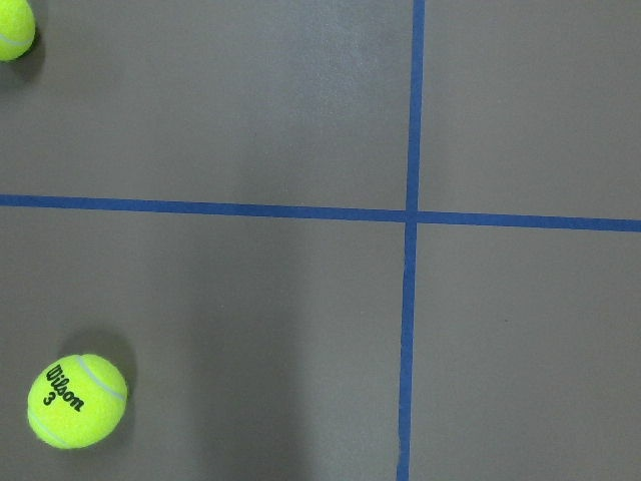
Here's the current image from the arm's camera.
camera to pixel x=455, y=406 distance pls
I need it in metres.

0.387 m

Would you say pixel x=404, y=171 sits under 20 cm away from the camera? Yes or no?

No

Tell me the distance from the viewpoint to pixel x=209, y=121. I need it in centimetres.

40.7 cm

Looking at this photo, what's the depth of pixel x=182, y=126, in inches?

16.0 in

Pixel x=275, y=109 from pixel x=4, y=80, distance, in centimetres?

24.5 cm

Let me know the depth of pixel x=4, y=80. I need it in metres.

0.411 m

